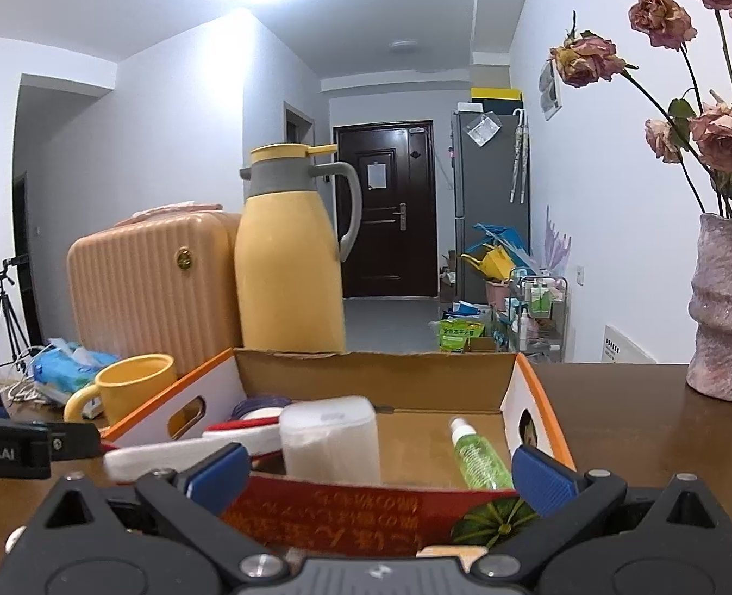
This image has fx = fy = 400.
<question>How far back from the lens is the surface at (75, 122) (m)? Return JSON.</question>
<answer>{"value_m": 2.86}</answer>
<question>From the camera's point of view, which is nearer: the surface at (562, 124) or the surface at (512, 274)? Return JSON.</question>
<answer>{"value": "surface at (562, 124)"}</answer>
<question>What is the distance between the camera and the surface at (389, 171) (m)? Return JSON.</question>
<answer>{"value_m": 4.62}</answer>
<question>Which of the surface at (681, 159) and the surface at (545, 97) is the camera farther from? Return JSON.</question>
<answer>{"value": "surface at (545, 97)"}</answer>
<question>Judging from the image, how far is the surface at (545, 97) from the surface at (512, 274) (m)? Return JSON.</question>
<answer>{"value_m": 1.09}</answer>
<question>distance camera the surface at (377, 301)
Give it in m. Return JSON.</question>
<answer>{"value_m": 4.81}</answer>
